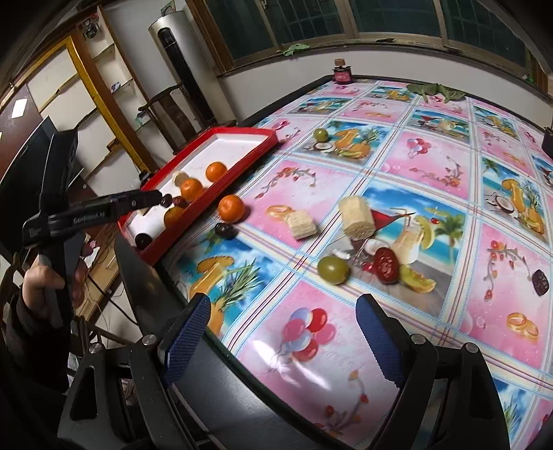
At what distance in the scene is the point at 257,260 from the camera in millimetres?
219

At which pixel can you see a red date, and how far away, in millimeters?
(385, 265), 156 millimeters

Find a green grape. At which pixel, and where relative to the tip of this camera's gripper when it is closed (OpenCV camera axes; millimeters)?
(333, 270), offset (40, -10, 38)

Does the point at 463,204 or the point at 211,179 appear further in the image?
the point at 211,179

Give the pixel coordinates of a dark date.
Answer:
(541, 282)

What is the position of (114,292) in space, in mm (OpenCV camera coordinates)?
(-1525, 494, 1450)

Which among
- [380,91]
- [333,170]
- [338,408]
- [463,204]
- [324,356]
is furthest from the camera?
[380,91]

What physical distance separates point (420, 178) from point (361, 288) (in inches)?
6.49

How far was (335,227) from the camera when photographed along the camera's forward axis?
0.215m

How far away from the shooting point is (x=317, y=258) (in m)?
0.200

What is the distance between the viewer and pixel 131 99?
1296 millimetres

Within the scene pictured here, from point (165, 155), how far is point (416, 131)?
2.219 meters

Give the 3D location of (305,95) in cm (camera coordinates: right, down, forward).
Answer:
(7.2, -43.6, 54.2)

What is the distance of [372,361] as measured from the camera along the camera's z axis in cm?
12.8

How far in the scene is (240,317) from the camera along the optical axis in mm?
183

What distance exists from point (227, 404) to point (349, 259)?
16.9cm

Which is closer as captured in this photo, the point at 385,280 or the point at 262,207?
the point at 385,280

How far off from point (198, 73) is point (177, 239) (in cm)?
195.2

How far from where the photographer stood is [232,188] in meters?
0.320

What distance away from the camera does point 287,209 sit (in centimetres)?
25.2
